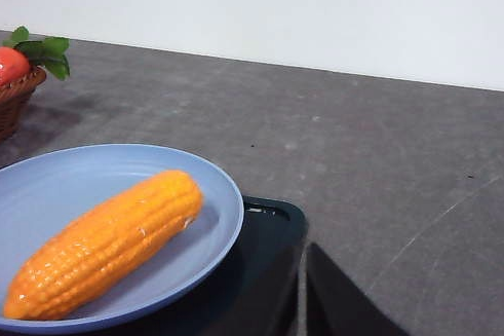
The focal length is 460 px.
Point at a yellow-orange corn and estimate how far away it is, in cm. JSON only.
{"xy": [105, 244], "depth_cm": 27.2}
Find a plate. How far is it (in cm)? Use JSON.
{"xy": [16, 208], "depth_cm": 35.2}
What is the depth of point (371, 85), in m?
0.71
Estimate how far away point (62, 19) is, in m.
0.81
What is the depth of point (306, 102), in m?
0.63
